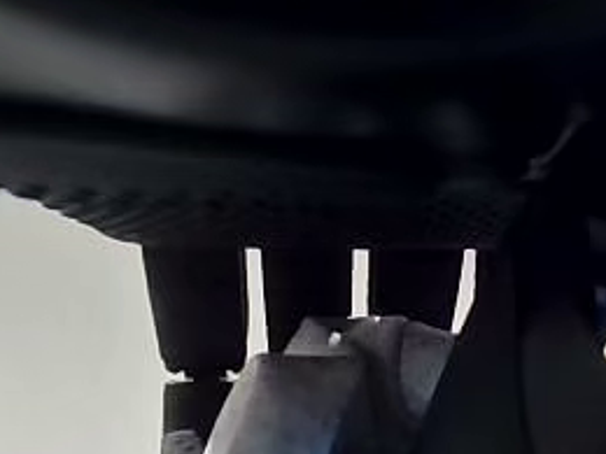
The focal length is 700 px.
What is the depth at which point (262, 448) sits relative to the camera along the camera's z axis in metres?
0.087

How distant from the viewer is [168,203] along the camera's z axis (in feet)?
0.257

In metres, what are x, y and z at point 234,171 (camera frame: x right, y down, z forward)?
(-0.006, -0.005, 0.068)

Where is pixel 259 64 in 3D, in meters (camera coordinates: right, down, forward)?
(-0.003, -0.012, 0.061)

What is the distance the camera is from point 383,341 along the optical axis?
0.332 feet

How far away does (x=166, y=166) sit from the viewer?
0.229ft

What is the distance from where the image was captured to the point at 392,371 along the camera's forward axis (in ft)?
0.321

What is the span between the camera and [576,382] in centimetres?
5.3

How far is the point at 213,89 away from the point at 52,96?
0.046 ft

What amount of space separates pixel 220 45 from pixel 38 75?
0.016m

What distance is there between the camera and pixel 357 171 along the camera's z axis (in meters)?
0.064

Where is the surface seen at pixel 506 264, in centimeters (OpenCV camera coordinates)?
(1.8, 0.3, 6.1)

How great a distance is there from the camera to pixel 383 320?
105mm

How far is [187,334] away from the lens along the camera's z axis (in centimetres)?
13.4
